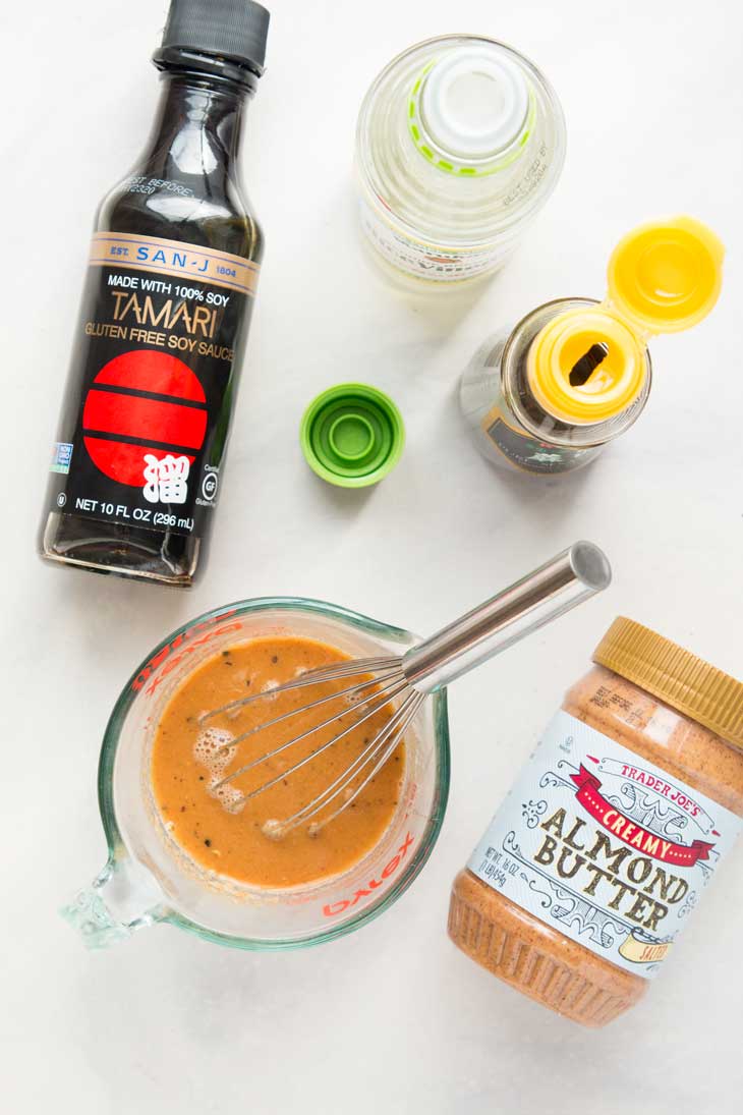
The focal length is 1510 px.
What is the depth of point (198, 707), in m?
0.455
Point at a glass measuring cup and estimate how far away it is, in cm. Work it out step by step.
Location: (210, 894)
Opposite edges: (82, 935), (413, 644)
Size in pixels = √((413 − 82)² + (935 − 644)²) = 441 px
Real size ≈ 13.1 cm
Depth = focal length × real size ÷ size in pixels = 1510 × 13.1 ÷ 441 = 44.9 cm
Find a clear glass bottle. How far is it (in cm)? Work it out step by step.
Location: (588, 353)
Opposite edges: (483, 454), (712, 233)
Size in pixels = √((712 − 483)² + (454 − 233)²) = 318 px
Real size ≈ 8.8 cm
Depth = focal length × real size ÷ size in pixels = 1510 × 8.8 ÷ 318 = 41.8 cm
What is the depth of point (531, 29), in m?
0.488
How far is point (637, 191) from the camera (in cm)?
49.2
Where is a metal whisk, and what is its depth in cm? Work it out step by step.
Location: (414, 679)
Opposite edges: (214, 789), (602, 552)
Size in pixels = √((602 − 214)² + (789 − 552)²) = 455 px
Real size ≈ 12.1 cm
Depth = focal length × real size ÷ size in pixels = 1510 × 12.1 ÷ 455 = 40.2 cm
